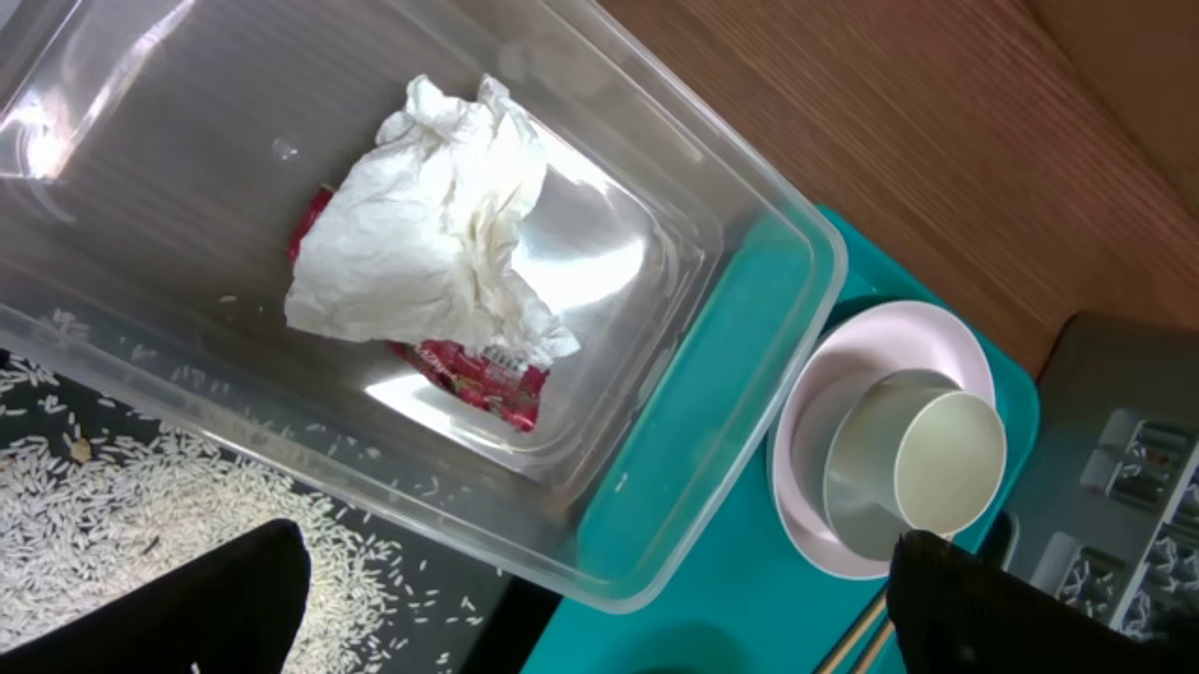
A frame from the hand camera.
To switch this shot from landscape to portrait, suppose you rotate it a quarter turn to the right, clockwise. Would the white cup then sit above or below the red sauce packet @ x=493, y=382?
below
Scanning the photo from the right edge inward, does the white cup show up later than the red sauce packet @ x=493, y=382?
no
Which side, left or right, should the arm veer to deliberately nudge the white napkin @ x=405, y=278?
left
